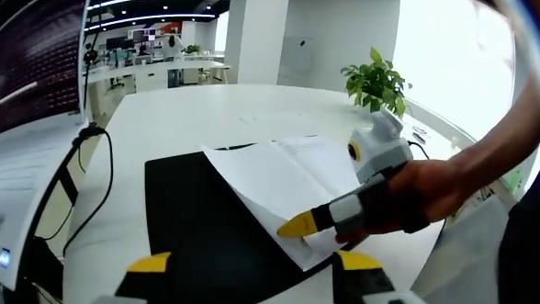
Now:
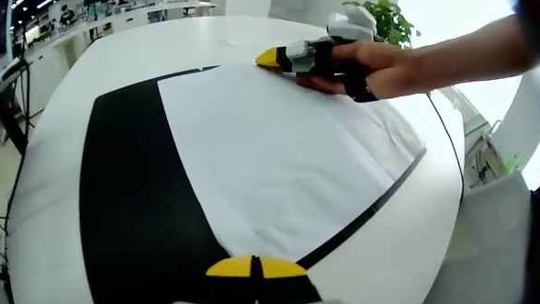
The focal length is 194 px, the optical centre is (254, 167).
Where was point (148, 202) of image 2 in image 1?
[205, 242]
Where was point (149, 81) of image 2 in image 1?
[190, 155]
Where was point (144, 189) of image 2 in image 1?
[201, 234]
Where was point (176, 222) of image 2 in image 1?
[224, 254]
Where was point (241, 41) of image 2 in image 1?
[257, 119]
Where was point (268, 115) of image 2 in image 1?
[279, 189]
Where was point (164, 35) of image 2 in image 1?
[192, 106]
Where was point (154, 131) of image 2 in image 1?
[203, 197]
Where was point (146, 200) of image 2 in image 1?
[203, 241]
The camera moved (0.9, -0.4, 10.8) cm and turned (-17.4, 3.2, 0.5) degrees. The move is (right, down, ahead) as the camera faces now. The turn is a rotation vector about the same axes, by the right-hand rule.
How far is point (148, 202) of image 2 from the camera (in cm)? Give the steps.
Same point in image 1: (205, 242)
Lens distortion: too large to triangulate
Depth ~ 13.5 cm
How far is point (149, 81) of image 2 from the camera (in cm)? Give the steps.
Same point in image 1: (190, 155)
Lens distortion: too large to triangulate
Depth ~ 25.3 cm
